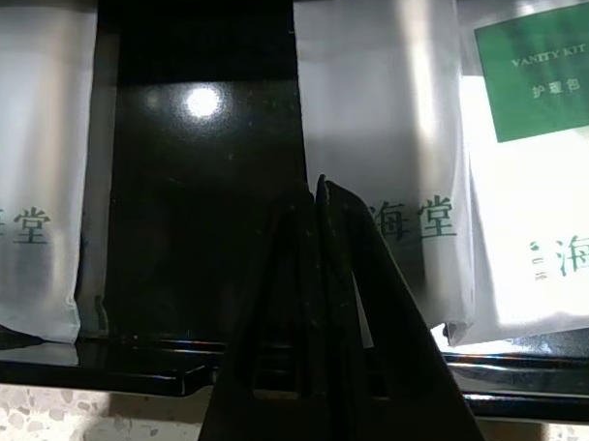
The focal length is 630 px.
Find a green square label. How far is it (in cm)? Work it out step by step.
Location: (548, 56)
Edges: (540, 13), (563, 129)
Size in the image = sqrt((563 - 540)**2 + (129 - 13)**2) = 118 px
Physical size ~ 2.7 cm
Distance from the camera = focal length * physical size / size in the image = 630 * 2.7 / 118 = 14.4 cm
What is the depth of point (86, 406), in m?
0.178
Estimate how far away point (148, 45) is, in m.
0.172
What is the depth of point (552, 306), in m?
0.138
